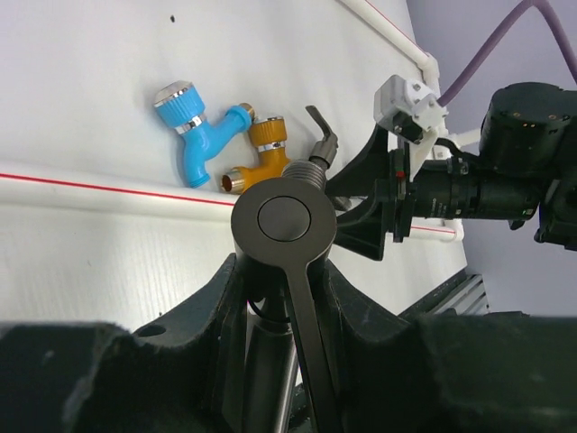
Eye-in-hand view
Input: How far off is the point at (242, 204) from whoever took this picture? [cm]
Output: Depth: 11.3 centimeters.
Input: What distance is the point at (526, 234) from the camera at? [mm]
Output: I'd say 750 millimeters.
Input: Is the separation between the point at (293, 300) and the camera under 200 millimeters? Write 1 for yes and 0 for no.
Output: 1
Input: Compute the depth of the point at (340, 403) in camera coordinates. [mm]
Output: 64 millimeters or so.
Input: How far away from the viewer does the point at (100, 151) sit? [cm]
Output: The point at (100, 151) sits about 27.2 centimeters away.
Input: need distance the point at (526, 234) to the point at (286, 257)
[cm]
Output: approx 82.0 centimeters
